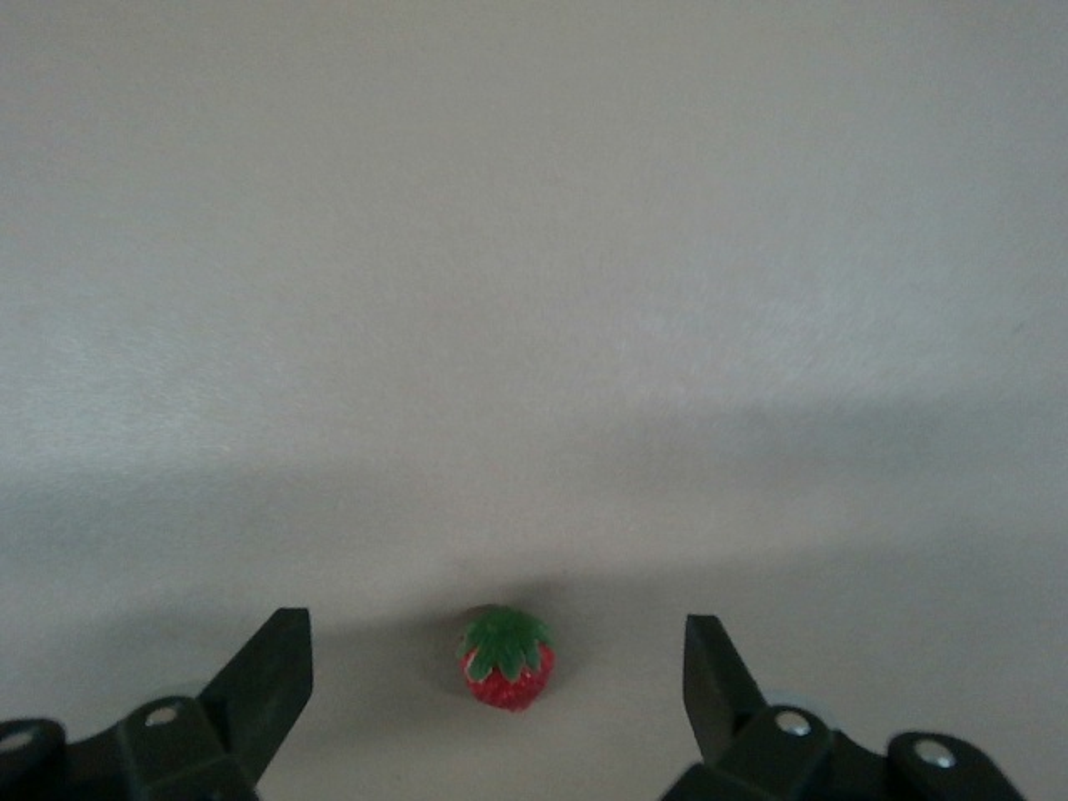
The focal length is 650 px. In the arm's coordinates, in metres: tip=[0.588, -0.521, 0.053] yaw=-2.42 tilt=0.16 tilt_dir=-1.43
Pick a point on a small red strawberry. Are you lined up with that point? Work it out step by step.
Small red strawberry: pixel (506, 654)
Spot straight below the gripper: (494, 597)
Gap right in the image ≈ 0.004 m
Gap up in the image ≈ -0.013 m
Image right, in the arm's axes = (cos(yaw), sin(yaw)) = (cos(-2.42), sin(-2.42)) = (-0.751, -0.661)
Image up, in the arm's axes = (-sin(yaw), cos(yaw)) = (0.661, -0.751)
Move = gap right * image right + gap up * image up = 0.004 * (-0.751, -0.661) + (-0.013) * (0.661, -0.751) = (-0.012, 0.007) m
New position = tip + move = (0.588, -0.521) + (-0.012, 0.007) = (0.576, -0.514) m
Distance to move = sqrt((-0.012)^2 + 0.007^2) = 0.014 m
Lined up (within 0.02 m)? 0.014 < 0.02, so yes
